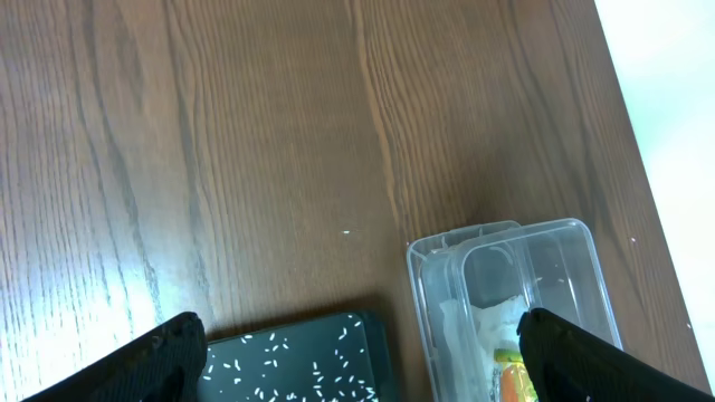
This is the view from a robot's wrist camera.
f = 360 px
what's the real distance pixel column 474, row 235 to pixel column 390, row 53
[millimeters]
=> roughly 228 mm
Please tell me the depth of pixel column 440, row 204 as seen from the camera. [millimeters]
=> roughly 400 mm
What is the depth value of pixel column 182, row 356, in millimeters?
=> roughly 84 mm
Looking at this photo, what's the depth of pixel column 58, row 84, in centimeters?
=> roughly 33.3 cm
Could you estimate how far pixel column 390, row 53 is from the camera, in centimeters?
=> roughly 41.6 cm
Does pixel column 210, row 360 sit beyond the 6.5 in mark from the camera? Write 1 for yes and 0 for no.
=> 1
